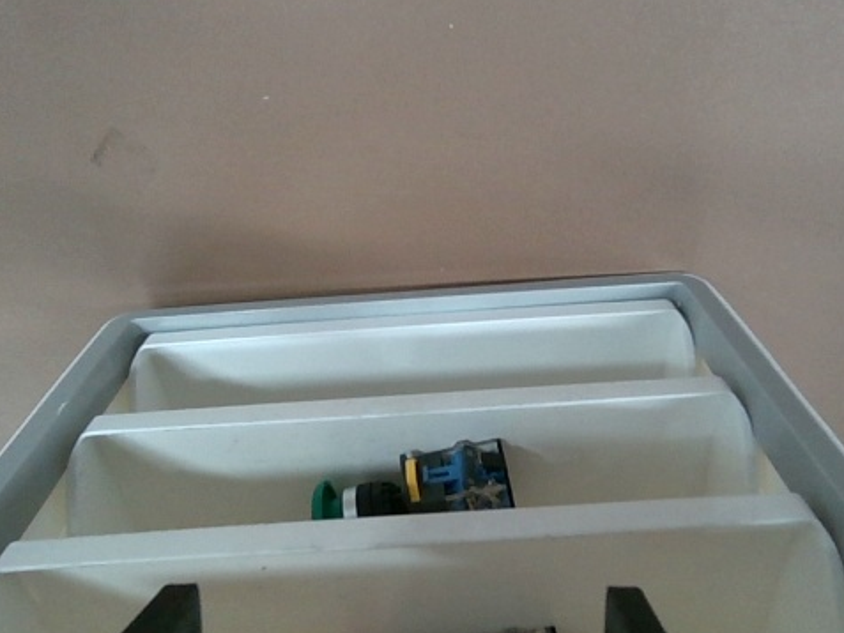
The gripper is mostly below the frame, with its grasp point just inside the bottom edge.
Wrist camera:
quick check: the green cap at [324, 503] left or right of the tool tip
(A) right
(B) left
(B) left

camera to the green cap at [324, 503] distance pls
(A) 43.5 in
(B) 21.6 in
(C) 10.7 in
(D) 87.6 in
(C) 10.7 in

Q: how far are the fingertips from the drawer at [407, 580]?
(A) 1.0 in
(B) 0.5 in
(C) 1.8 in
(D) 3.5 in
(C) 1.8 in

